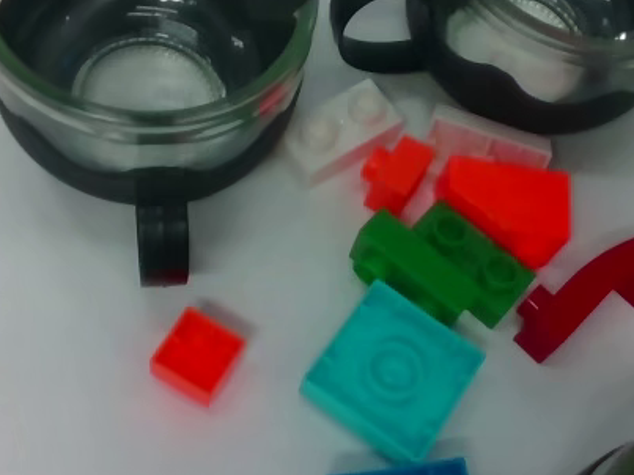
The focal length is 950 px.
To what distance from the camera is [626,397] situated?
9.23 inches

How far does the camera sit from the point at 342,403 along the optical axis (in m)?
0.210

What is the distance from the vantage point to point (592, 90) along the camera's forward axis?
0.766ft

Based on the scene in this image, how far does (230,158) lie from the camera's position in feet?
0.700

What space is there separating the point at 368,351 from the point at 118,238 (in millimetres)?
67

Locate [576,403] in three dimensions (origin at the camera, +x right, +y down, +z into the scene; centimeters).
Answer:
(6.3, 4.0, 23.2)

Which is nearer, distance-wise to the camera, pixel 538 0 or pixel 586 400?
pixel 586 400

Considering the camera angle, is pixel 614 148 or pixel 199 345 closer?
pixel 199 345

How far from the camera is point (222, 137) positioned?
20.2cm

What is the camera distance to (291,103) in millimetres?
225

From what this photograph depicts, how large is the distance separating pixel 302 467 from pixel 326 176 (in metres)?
0.075

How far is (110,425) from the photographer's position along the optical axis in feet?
0.695

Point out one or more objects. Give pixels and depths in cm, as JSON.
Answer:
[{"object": "small red block", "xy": [197, 354], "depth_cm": 21.0}]

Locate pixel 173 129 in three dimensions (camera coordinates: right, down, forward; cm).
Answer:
(-2.9, -2.2, 19.3)

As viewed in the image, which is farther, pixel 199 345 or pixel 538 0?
pixel 538 0

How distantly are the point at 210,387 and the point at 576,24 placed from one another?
14.7 cm

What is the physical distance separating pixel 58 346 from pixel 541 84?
0.130 m

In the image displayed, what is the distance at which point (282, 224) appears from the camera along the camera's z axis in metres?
0.240
